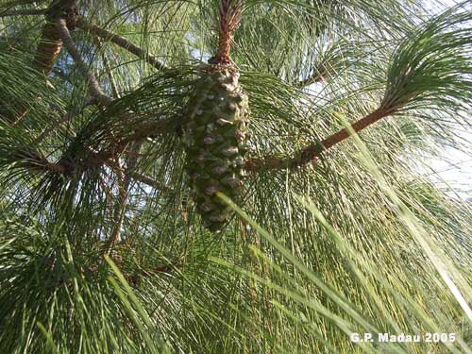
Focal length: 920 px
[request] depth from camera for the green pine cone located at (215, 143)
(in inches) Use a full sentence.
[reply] From the lens, the green pine cone located at (215, 143) is about 43 inches away.
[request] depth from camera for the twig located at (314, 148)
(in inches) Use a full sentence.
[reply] From the lens, the twig located at (314, 148) is about 44 inches away.
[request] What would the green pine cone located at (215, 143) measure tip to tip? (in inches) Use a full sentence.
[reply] Physically, the green pine cone located at (215, 143) is about 8 inches in length.
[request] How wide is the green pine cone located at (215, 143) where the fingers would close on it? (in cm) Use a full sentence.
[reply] Measured across, the green pine cone located at (215, 143) comes to 7 centimeters.
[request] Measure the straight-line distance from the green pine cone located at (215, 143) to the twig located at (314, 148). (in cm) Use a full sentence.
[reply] The green pine cone located at (215, 143) and the twig located at (314, 148) sit about 12 centimeters from each other.
